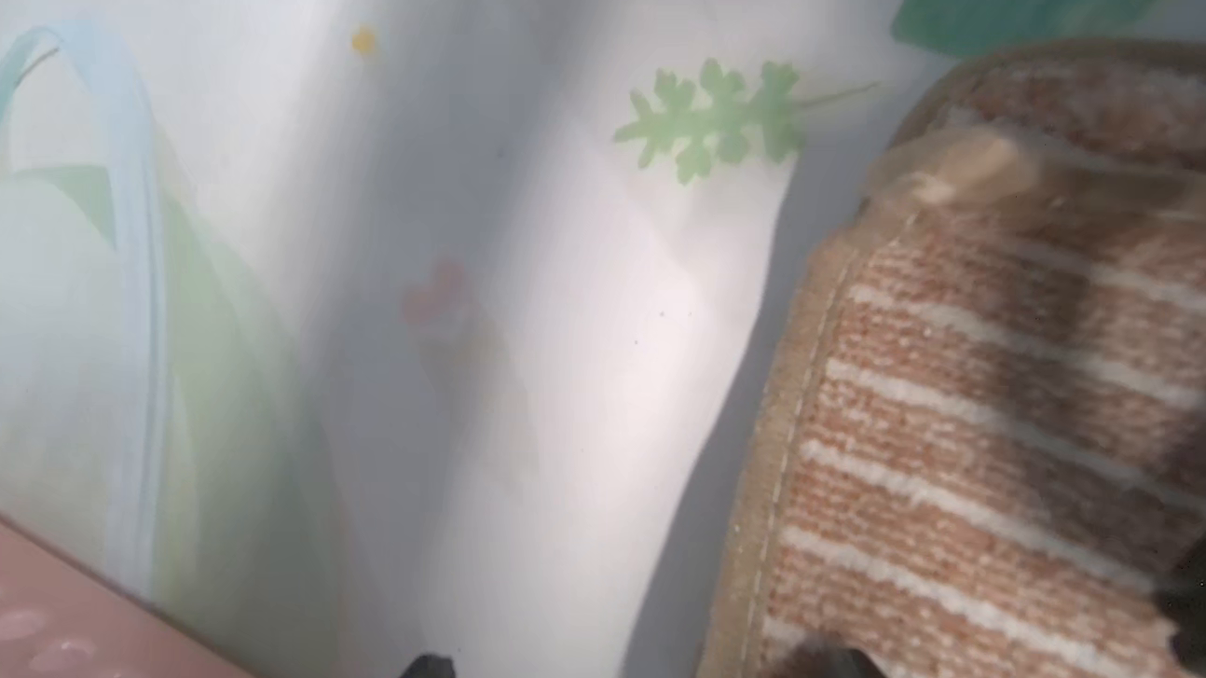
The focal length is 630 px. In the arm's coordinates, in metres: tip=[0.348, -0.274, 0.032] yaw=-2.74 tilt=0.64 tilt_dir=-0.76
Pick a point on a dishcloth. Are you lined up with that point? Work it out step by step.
Dishcloth: pixel (1023, 431)
Where the gripper would land, going straight down: (670, 605)
Gap right in the picture ~ 0.057 m
Gap up in the picture ~ 0.029 m
Picture right, in the arm's axes = (cos(yaw), sin(yaw)) = (cos(-2.74), sin(-2.74)) = (-0.920, -0.391)
Picture up, in the arm's axes = (-sin(yaw), cos(yaw)) = (0.391, -0.920)
Move = gap right * picture right + gap up * picture up = 0.057 * (-0.920, -0.391) + 0.029 * (0.391, -0.920) = (-0.041, -0.049) m
New position = tip + move = (0.348, -0.274) + (-0.041, -0.049) = (0.307, -0.323) m
Length of the move = sqrt((-0.041)**2 + (-0.049)**2) = 0.064 m
Lined up (within 0.02 m)? 0.064 >= 0.02, so no
